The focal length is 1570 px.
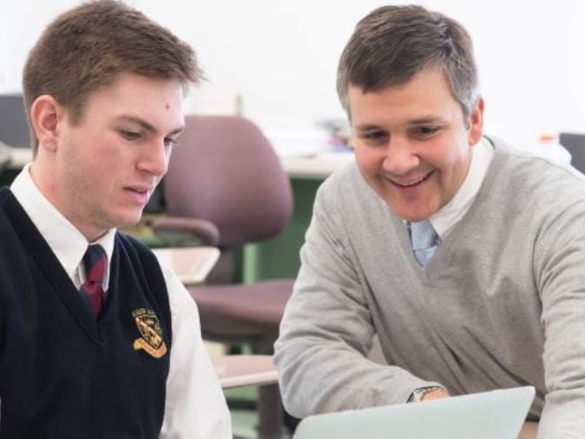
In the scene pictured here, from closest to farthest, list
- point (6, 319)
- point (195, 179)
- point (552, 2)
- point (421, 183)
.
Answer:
point (6, 319) < point (421, 183) < point (195, 179) < point (552, 2)

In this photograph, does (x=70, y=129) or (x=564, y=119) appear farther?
(x=564, y=119)

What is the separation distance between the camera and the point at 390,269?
7.06 feet

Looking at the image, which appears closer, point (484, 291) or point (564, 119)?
point (484, 291)

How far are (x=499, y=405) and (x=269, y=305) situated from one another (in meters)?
2.80

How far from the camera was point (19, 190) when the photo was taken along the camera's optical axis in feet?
5.45

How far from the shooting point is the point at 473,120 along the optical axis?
6.66 ft

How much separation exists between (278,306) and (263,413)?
0.38m

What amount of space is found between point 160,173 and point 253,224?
133 inches

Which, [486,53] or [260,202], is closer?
[260,202]

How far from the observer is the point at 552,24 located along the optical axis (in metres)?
5.94

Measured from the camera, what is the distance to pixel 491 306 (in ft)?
6.78

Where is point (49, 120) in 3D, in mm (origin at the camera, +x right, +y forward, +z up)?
(-257, 1652, 104)

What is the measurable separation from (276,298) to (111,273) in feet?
8.87

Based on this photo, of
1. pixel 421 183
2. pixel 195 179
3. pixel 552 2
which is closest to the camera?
pixel 421 183

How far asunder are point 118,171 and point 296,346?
0.60 meters

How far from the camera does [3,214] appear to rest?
1637 millimetres

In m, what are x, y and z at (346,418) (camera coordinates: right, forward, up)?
(0.05, 1.36, -0.17)

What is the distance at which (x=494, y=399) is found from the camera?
1.47 meters

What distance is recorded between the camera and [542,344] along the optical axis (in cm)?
206

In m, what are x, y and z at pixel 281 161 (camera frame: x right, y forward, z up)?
(-0.04, 5.48, 0.20)

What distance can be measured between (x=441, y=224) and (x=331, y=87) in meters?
4.02

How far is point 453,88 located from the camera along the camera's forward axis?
6.43ft
